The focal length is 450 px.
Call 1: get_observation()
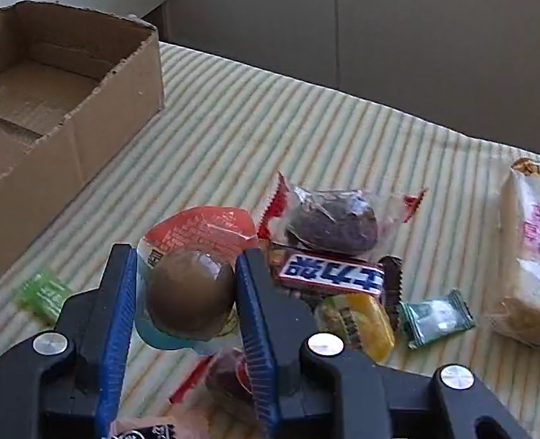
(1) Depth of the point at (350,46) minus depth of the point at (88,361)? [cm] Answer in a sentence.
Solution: The point at (350,46) is 57.5 cm farther back.
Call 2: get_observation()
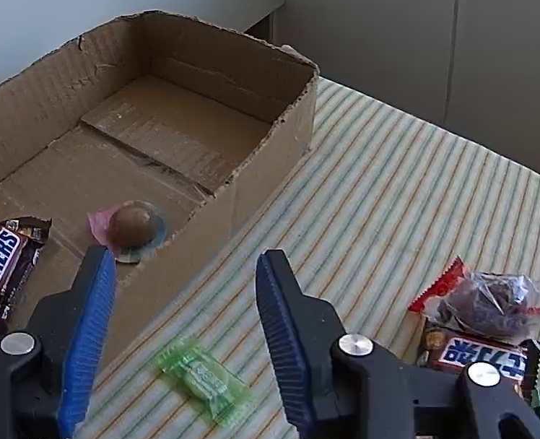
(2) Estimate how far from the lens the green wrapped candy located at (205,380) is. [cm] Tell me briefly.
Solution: Depth: 20.4 cm.
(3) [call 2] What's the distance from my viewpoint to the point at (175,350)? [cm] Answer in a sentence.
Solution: Its depth is about 21.1 cm.
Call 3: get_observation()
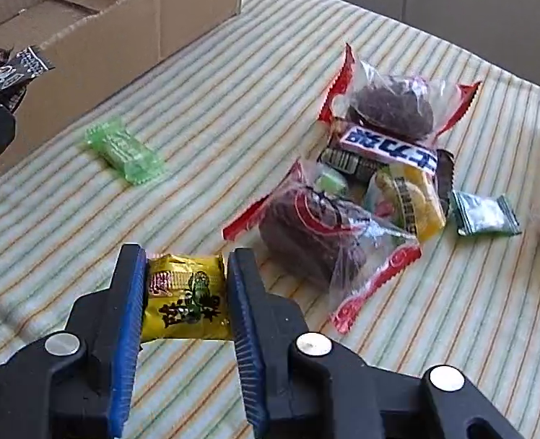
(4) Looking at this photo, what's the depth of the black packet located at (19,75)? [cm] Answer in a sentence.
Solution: The camera is 13.0 cm from the black packet located at (19,75).
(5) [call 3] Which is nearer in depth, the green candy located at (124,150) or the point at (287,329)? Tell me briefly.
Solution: the point at (287,329)
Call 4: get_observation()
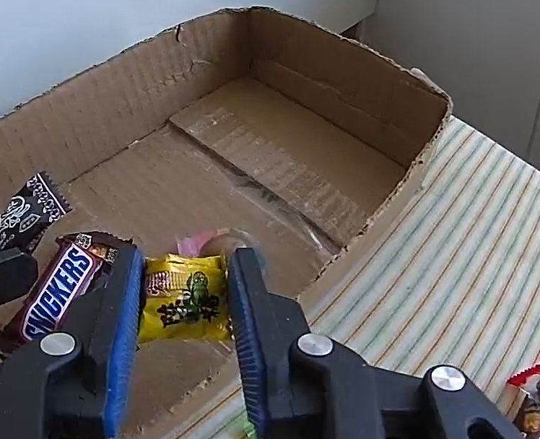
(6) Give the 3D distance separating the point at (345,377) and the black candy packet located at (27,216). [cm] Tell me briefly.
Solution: 11.9 cm
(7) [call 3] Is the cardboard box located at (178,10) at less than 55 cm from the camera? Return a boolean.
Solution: true
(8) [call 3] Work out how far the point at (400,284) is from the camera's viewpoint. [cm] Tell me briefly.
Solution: 20.2 cm, roughly.
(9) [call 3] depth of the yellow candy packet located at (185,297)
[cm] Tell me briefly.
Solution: Looks like 11.6 cm.
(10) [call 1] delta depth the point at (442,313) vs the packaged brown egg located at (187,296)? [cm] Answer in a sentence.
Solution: The gap is 11.2 cm.
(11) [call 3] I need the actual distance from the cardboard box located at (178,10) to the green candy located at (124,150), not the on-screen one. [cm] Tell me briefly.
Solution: Roughly 10.5 cm in a straight line.
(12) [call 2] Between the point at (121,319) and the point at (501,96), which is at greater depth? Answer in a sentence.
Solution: The point at (501,96) lies farther out.
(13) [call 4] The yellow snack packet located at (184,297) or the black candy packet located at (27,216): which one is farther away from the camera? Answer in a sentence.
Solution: The black candy packet is the farther one.
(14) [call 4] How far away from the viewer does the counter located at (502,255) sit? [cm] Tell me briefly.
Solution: 24.2 cm from the camera.
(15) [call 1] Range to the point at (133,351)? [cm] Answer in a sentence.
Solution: It's about 20.6 cm away.
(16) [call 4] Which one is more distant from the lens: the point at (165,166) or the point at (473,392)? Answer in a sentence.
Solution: The point at (165,166) is deeper.
